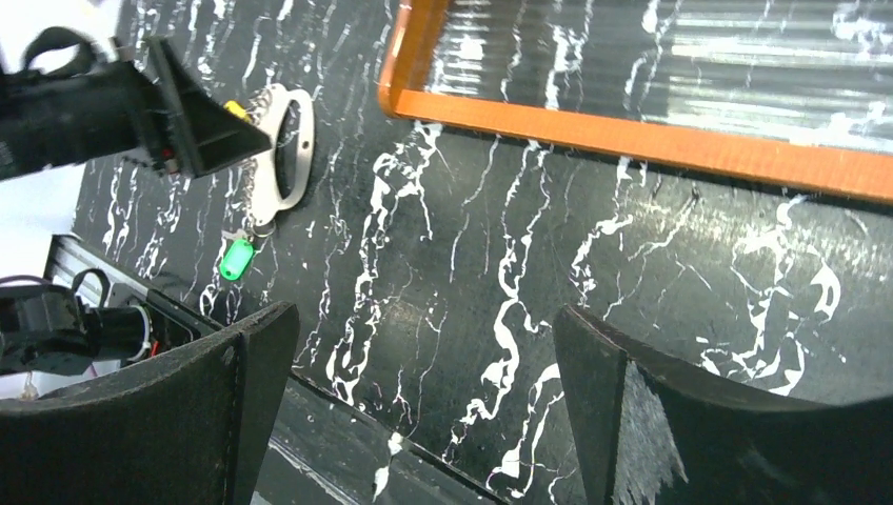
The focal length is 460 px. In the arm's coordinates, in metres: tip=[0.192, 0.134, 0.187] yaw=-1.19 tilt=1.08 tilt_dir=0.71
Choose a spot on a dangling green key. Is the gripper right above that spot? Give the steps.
Dangling green key: pixel (240, 253)
Spot straight below the gripper: (575, 309)
Offset right in the image ≈ -0.347 m
Offset up in the image ≈ 0.061 m
Image right, in the arm's axes = (cos(yaw), sin(yaw)) = (cos(-1.19), sin(-1.19)) = (0.372, -0.928)
Image up, in the arm's axes = (-sin(yaw), cos(yaw)) = (0.928, 0.372)
Move = offset right × image right + offset up × image up = -0.347 × (0.372, -0.928) + 0.061 × (0.928, 0.372) = (-0.072, 0.345) m
Target = tip + move = (0.192, 0.134) + (-0.072, 0.345) = (0.120, 0.479) m
Length of the move = √((-0.072)² + 0.345²) = 0.352 m
Lined up (within 0.02 m)? 0.352 ≥ 0.02, so no
